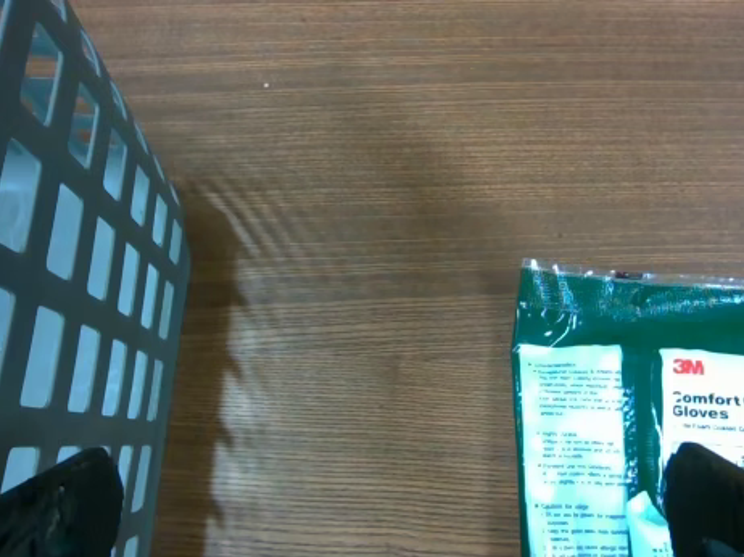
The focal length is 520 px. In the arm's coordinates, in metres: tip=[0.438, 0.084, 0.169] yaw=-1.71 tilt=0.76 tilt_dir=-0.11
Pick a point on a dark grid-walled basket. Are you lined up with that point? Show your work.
Dark grid-walled basket: pixel (33, 264)
Spot straight below the gripper: (401, 463)
Offset right in the image ≈ -0.097 m
Offset up in the image ≈ 0.051 m
Image right, in the arm's axes = (cos(yaw), sin(yaw)) = (cos(-1.71), sin(-1.71)) = (-0.139, -0.990)
Image up, in the arm's axes = (-sin(yaw), cos(yaw)) = (0.990, -0.139)
Move = offset right × image right + offset up × image up = -0.097 × (-0.139, -0.990) + 0.051 × (0.990, -0.139) = (0.064, 0.089) m
Goal = tip + move = (0.438, 0.084) + (0.064, 0.089) = (0.502, 0.173) m
Distance to move = √(0.064² + 0.089²) = 0.110 m
Lined up (within 0.02 m)? 0.110 ≥ 0.02, so no
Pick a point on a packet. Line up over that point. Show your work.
Packet: pixel (641, 354)
Spot straight below the gripper: (401, 463)
Offset right in the image ≈ 0.125 m
Offset up in the image ≈ 0.054 m
Image right, in the arm's axes = (cos(yaw), sin(yaw)) = (cos(-1.71), sin(-1.71)) = (-0.139, -0.990)
Image up, in the arm's axes = (-sin(yaw), cos(yaw)) = (0.990, -0.139)
Move = offset right × image right + offset up × image up = 0.125 × (-0.139, -0.990) + 0.054 × (0.990, -0.139) = (0.036, -0.131) m
Goal = tip + move = (0.438, 0.084) + (0.036, -0.131) = (0.474, -0.047) m
Distance to move = √(0.036² + (-0.131)²) = 0.136 m
Lined up before moving (within 0.02 m)? 0.136 ≥ 0.02, so no
